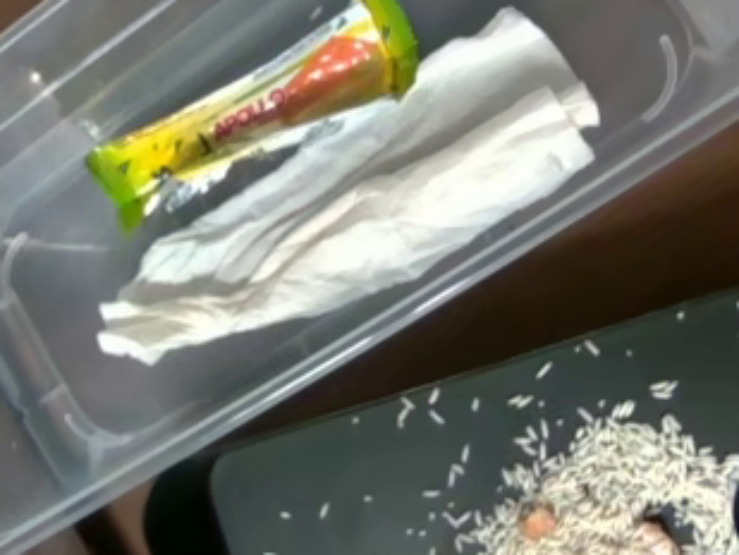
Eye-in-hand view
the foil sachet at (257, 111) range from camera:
28.6 cm.
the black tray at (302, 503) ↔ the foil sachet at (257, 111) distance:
15.8 cm.
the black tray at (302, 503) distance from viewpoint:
32.1 cm.
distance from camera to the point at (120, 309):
30.3 cm.
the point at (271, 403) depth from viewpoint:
31.3 cm.
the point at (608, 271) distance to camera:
29.5 cm.
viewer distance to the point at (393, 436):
31.1 cm.
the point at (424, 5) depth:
29.6 cm.
